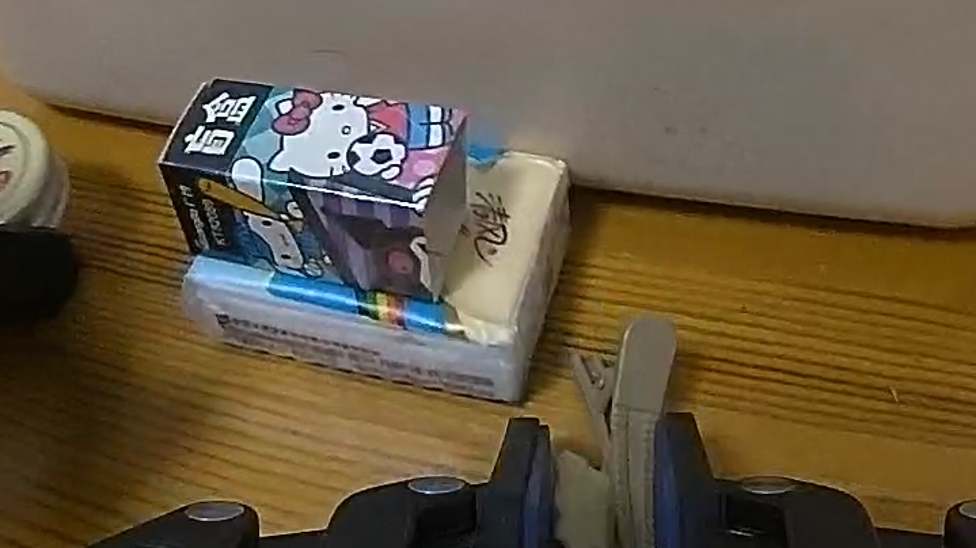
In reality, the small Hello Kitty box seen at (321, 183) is 1.3 inches wide.
